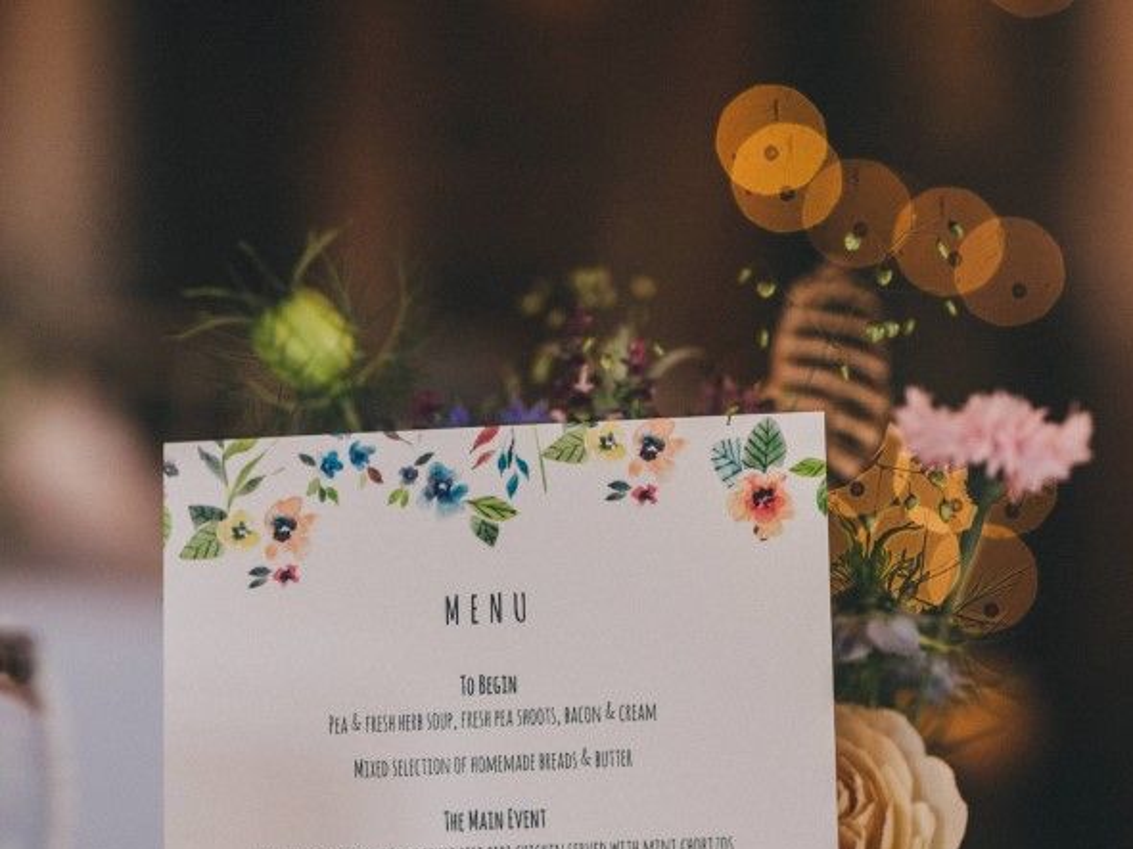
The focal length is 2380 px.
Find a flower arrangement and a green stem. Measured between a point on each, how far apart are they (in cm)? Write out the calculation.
Flower arrangement: at (880, 545), depth ≈ 55.8 cm
Green stem: at (972, 543), depth ≈ 56.4 cm
Difference across the image ≈ 2.2 cm
Depth difference = 56.4 - 55.8 = 0.6 cm
Total distance = sqrt(difference across the image^2 + depth difference^2) = sqrt(2.2^2 + 0.6^2) = 2.3 cm
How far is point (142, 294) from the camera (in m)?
0.742
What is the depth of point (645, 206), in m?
0.822
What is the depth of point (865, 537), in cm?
55.8
